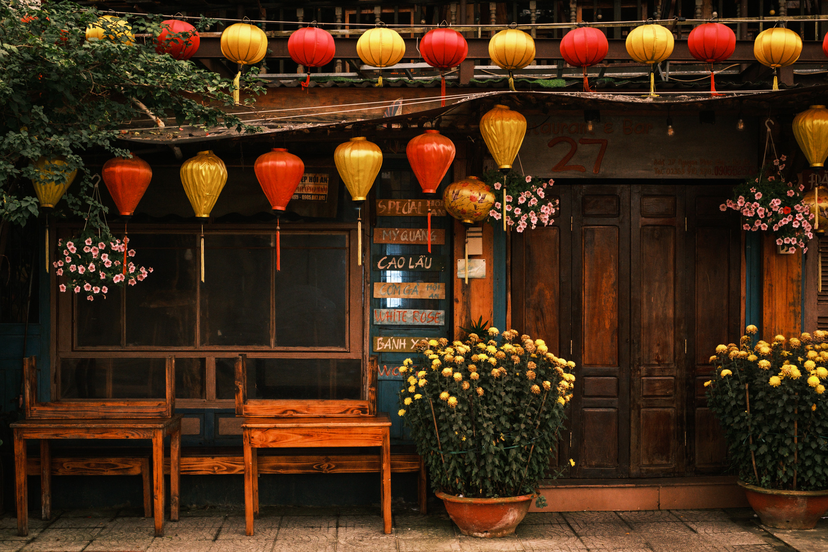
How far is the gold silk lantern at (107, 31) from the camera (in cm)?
499.2
